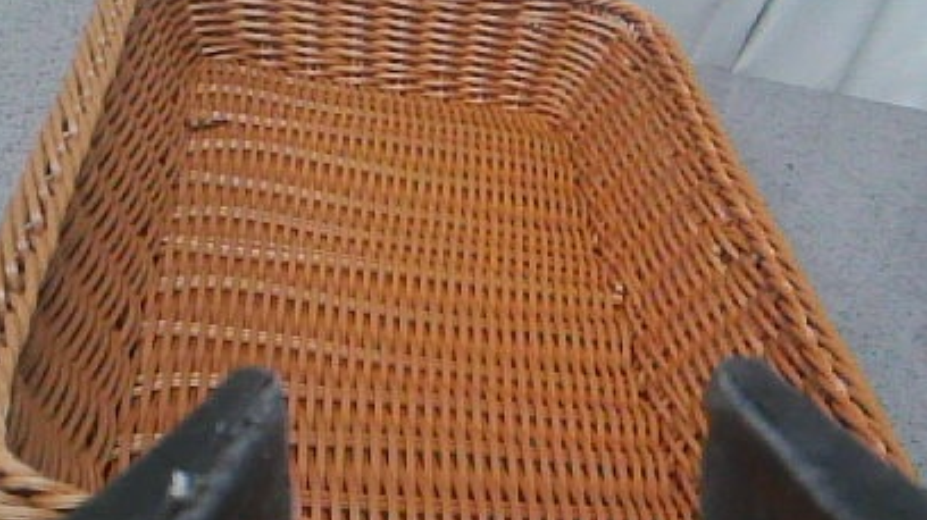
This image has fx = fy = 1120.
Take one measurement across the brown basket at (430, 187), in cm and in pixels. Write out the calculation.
Actual size ≈ 24.4 cm
Opposite edges: (7, 212), (874, 396)
Size in the image = sqrt((874 - 7)^2 + (396 - 212)^2) = 886 px
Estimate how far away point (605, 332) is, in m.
0.406
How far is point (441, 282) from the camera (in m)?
0.404
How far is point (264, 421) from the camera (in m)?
0.096
